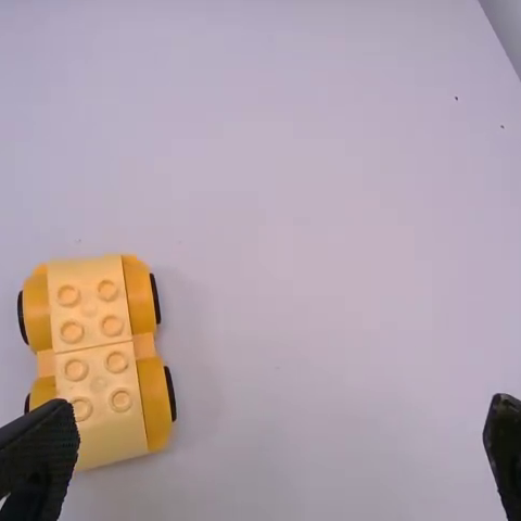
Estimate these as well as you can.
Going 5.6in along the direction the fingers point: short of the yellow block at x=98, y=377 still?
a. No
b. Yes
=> a
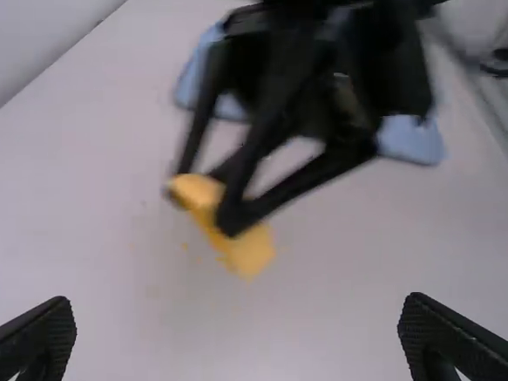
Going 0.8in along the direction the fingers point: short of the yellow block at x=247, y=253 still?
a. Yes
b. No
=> a
